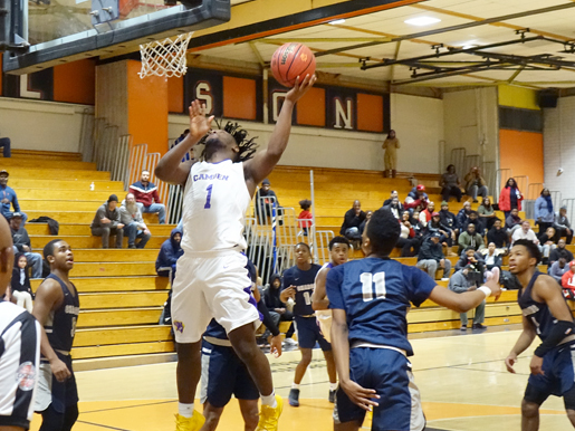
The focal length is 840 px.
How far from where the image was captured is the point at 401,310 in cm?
432

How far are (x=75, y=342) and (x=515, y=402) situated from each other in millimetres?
6588

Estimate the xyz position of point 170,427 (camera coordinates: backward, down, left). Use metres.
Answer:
(-7.99, 2.02, 1.12)

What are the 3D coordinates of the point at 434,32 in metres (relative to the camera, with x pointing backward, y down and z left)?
(-19.42, -4.20, -3.39)

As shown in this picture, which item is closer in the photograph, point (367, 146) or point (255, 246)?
point (255, 246)

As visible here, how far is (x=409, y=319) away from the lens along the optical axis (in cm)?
1663

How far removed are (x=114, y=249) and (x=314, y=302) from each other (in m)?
8.63

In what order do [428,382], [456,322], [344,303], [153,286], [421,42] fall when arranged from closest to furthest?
[344,303], [428,382], [153,286], [456,322], [421,42]

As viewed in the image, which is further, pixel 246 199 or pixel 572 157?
pixel 572 157

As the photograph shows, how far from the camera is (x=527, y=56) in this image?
22711 mm

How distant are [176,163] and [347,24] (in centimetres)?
1410

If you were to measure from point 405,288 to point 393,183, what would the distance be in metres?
20.0

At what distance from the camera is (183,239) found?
4980 millimetres

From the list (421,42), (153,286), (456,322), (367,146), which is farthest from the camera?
(367,146)

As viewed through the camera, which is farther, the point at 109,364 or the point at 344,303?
the point at 109,364

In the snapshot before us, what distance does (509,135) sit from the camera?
1066 inches

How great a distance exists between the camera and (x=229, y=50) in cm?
2110

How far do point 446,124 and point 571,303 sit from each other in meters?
9.68

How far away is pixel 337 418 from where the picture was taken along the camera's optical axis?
14.0 ft

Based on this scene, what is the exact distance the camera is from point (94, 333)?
12.7m

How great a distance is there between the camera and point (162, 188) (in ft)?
60.4

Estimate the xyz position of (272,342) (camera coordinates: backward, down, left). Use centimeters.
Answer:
(-645, 98, 11)

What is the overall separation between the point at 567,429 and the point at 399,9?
11460 millimetres
